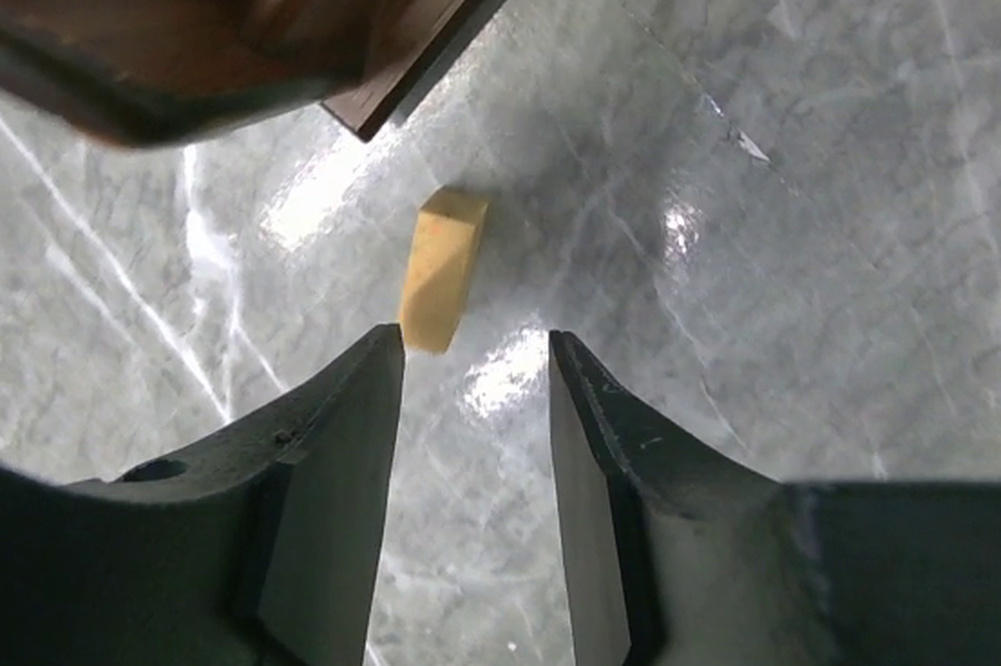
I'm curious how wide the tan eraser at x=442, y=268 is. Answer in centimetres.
Around 1.4 cm, I'd say.

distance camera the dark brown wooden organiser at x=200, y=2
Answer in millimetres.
That's 102 mm.

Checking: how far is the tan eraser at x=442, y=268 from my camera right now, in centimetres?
Around 15.4 cm.

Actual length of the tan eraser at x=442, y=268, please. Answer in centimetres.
Estimated 3.9 cm.

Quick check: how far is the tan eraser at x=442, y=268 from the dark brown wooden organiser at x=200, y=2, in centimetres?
About 7.2 cm, straight-line.

